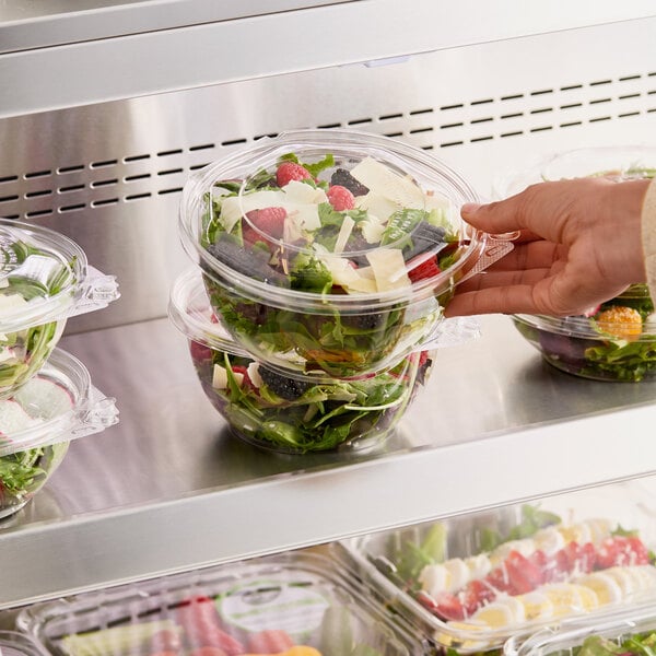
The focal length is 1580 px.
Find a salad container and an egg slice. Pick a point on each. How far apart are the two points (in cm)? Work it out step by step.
Salad container: pixel (226, 615), depth ~ 95.2 cm
Egg slice: pixel (570, 598), depth ~ 100.7 cm
Gap in the image plane ~ 21.6 cm
Depth gap = 100.7 - 95.2 = 5.5 cm
Distance = sqrt(gap in the image plane**2 + depth gap**2) = sqrt(21.6**2 + 5.5**2) = 22.3 cm
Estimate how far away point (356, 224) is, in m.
0.675
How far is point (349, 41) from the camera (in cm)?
69.2
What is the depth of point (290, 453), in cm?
74.6
